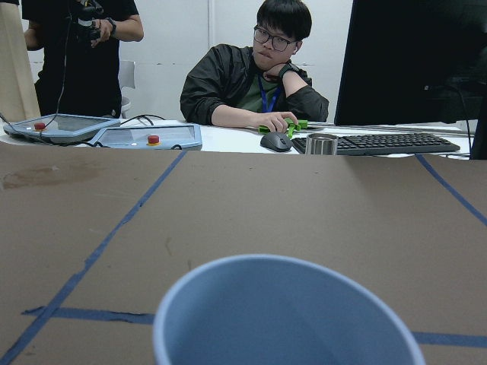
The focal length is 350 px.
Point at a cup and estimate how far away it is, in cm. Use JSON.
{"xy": [316, 323], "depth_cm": 14.6}
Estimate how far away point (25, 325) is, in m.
0.249
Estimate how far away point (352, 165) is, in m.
0.568
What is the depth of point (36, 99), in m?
1.336
